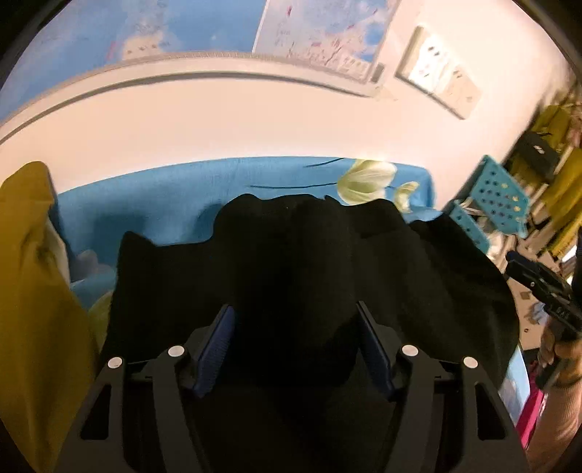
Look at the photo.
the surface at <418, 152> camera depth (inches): 13.5
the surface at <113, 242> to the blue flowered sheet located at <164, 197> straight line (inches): 3.0
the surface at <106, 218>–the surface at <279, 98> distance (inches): 8.3
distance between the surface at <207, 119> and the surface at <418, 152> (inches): 14.5
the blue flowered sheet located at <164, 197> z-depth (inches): 7.6
